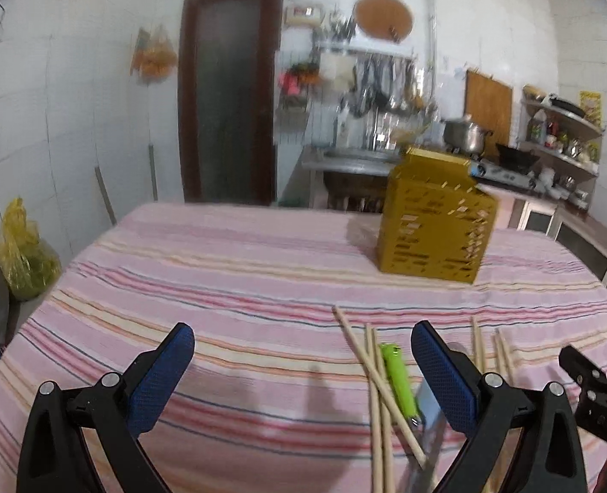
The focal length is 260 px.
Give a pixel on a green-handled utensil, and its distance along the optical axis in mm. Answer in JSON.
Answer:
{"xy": [400, 381], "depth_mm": 190}

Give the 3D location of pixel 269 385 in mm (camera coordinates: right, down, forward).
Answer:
(-27, 112, 191)

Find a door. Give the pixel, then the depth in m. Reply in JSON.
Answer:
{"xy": [227, 95], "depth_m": 1.381}

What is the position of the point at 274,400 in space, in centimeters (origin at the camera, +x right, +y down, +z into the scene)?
(-2.2, 11.9, 17.9)

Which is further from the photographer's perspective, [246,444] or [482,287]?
[482,287]

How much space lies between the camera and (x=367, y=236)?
43.3 cm

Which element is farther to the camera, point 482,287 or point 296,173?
point 296,173

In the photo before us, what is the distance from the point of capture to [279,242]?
1.300ft

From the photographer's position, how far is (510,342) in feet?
0.71

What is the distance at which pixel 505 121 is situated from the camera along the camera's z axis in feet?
4.23

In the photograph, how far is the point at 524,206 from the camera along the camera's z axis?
103.3 centimetres

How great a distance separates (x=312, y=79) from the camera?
48.78 inches

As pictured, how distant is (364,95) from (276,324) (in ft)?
4.58

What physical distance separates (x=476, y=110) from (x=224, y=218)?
1.75m

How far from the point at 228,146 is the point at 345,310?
1540 mm

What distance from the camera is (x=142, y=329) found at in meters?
0.22

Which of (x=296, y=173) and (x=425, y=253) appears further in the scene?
(x=296, y=173)

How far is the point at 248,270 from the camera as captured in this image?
32.9 centimetres

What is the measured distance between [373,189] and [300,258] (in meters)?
0.87

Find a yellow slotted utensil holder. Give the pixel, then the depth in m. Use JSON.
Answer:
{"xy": [436, 223], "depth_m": 0.302}

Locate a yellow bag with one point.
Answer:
(24,253)
